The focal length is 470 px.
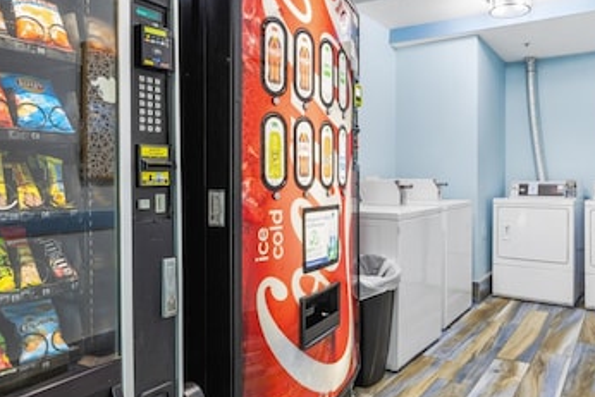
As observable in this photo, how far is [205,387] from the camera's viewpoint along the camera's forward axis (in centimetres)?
164

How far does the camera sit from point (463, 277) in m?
3.69

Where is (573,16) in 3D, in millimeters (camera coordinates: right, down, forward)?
(2174, -1435, 3402)

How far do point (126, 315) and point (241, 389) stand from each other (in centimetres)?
57

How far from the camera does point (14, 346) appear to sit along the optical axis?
47.4 inches

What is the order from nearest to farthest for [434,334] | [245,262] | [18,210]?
[18,210] < [245,262] < [434,334]

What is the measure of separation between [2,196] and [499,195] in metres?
4.59

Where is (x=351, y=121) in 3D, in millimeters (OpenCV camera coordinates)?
(269, -375, 2204)

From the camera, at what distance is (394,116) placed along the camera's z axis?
4471mm

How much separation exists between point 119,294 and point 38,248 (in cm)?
25

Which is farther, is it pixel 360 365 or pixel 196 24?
pixel 360 365

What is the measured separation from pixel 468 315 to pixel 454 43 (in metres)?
2.41

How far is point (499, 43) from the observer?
165 inches

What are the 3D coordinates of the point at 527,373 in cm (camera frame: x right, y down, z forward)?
(131, 99, 256)

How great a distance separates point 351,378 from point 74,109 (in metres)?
1.65

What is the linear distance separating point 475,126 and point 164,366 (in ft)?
11.5

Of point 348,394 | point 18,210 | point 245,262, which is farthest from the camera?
point 348,394

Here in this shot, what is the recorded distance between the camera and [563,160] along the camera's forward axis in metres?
4.54

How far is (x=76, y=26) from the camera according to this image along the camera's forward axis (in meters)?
1.26

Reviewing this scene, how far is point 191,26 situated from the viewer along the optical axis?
1.64 metres

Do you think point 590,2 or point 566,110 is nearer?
point 590,2

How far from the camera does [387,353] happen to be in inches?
104

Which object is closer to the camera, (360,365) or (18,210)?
(18,210)
